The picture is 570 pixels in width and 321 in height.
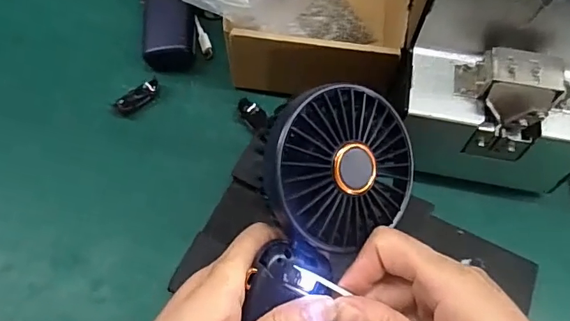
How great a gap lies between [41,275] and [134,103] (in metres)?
0.149

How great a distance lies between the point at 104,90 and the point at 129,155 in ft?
0.249

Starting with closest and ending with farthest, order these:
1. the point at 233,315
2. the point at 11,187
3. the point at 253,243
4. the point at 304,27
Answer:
the point at 233,315 → the point at 253,243 → the point at 11,187 → the point at 304,27

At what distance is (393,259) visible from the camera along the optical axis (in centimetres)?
23.8

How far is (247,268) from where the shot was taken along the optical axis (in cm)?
24.3

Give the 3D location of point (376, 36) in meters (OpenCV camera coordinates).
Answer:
(0.087, -0.118, 0.454)

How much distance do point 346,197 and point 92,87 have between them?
27.4 centimetres

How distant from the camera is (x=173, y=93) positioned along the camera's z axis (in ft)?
1.340

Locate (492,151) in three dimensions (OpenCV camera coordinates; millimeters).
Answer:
(142, -7, 334)

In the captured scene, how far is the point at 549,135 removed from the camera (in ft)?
1.016

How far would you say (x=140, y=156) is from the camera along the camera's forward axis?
0.373m

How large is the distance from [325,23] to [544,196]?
22.5 cm

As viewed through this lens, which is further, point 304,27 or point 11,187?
point 304,27

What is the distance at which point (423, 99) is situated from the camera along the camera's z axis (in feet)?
1.042

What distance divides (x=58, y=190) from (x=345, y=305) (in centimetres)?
24.0

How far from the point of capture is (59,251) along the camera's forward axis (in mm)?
338

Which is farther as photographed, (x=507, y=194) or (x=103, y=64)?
(x=103, y=64)

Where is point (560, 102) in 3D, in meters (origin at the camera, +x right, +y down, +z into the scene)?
(0.179, -0.038, 0.318)

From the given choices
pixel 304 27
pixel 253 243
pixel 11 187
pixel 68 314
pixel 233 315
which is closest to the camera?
pixel 233 315

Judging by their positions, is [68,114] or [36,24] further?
[36,24]

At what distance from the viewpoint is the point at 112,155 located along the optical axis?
14.63 inches

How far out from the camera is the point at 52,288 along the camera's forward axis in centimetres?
32.8

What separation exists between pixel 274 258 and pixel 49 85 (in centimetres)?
29.1
